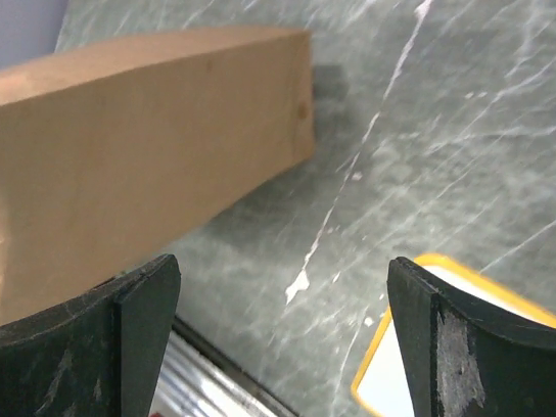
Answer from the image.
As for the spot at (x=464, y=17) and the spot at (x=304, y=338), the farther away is the spot at (x=304, y=338).
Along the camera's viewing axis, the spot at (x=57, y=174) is 0.208 m out.
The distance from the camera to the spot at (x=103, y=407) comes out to 0.091 m.
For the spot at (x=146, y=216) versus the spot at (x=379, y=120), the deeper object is the spot at (x=379, y=120).
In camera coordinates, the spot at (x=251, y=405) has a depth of 0.455 m.
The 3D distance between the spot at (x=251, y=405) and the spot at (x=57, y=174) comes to 0.355 m.
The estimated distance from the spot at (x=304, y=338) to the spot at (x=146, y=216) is 0.237 m.
